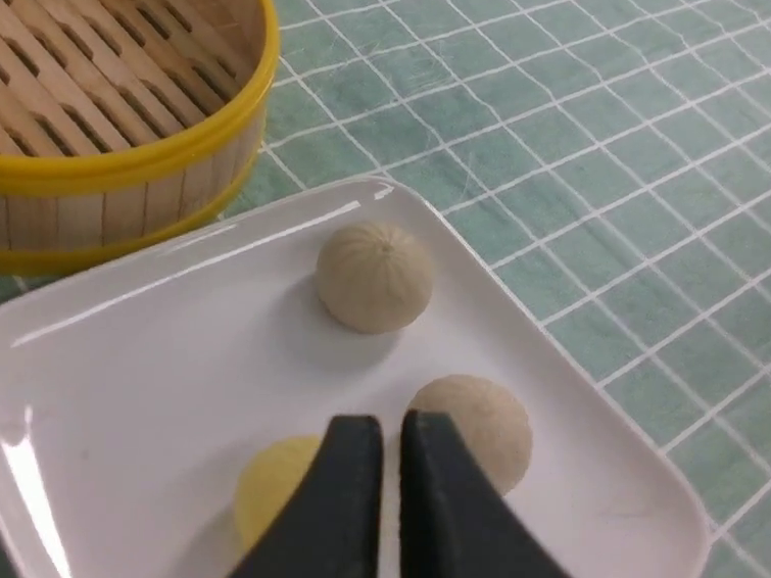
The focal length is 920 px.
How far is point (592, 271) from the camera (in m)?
0.485
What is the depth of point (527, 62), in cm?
59.1
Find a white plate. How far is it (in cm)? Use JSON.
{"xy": [128, 370], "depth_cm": 37.2}
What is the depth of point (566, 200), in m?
0.516
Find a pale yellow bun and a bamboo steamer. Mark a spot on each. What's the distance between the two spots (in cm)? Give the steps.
Pale yellow bun: pixel (266, 487), depth ~ 32.4 cm
Bamboo steamer: pixel (5, 206), depth ~ 35.9 cm
Difference in the image plane ~ 14.5 cm
Depth difference = 35.9 - 32.4 = 3.5 cm
Straight-line distance = sqrt(difference in the image plane**2 + depth difference**2) = sqrt(14.5**2 + 3.5**2) = 14.9 cm
